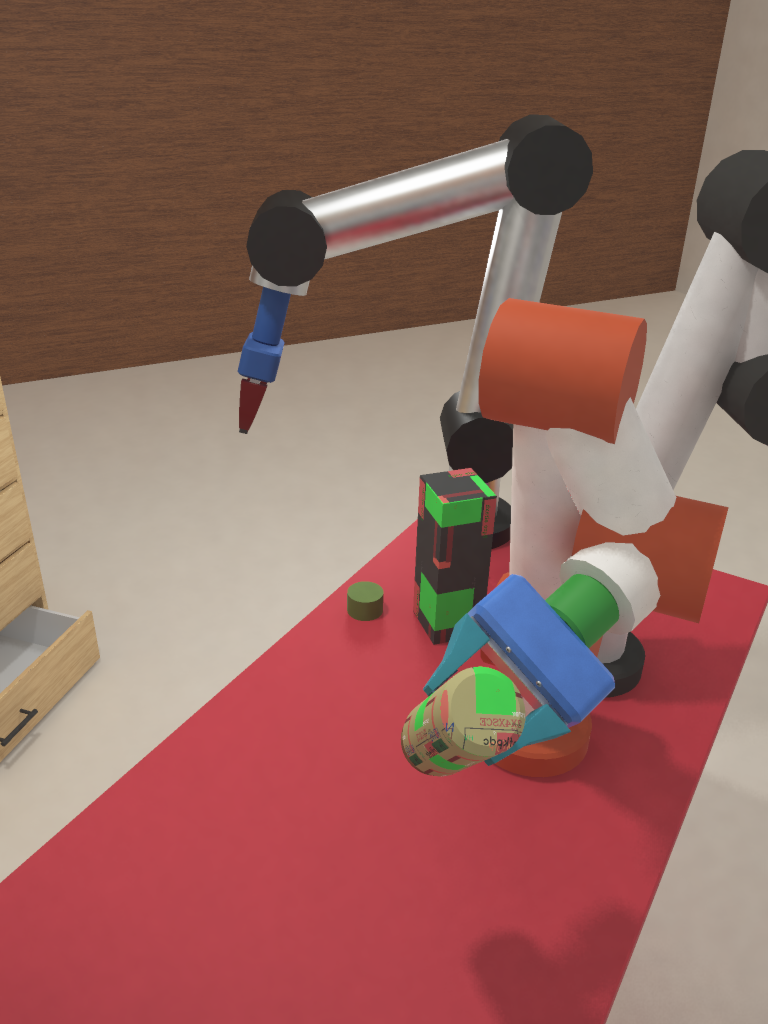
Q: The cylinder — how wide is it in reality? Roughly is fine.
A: approx. 5 cm
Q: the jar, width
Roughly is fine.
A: approx. 6 cm
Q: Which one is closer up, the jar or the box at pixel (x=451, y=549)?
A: the jar
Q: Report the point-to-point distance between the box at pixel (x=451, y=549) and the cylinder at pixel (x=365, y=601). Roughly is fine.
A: approx. 16 cm
